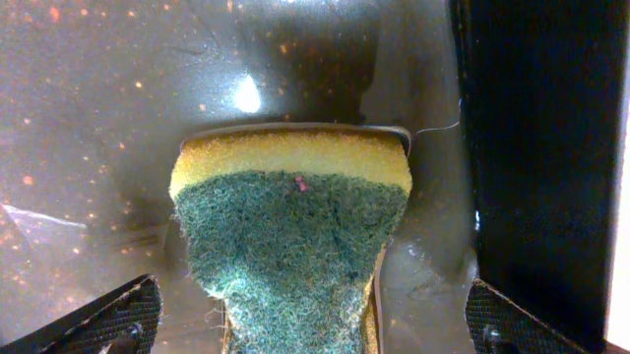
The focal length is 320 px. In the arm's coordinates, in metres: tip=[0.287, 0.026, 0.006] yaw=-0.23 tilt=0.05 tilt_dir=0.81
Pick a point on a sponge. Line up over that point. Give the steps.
Sponge: pixel (290, 225)
Spot straight below the gripper: (311, 292)
Offset right in the image ≈ -0.006 m
Offset up in the image ≈ 0.028 m
Image right, in the arm's axes = (cos(yaw), sin(yaw)) = (cos(-0.23), sin(-0.23)) = (0.974, -0.228)
Image up, in the arm's axes = (-sin(yaw), cos(yaw)) = (0.228, 0.974)
Move = offset right · image right + offset up · image up = -0.006 · (0.974, -0.228) + 0.028 · (0.228, 0.974) = (0.001, 0.029) m
New position = tip + move = (0.287, 0.026) + (0.001, 0.029) = (0.288, 0.055) m
Distance to move = √(0.001² + 0.029²) = 0.029 m
Lined up already (within 0.02 m)? 0.029 ≥ 0.02, so no
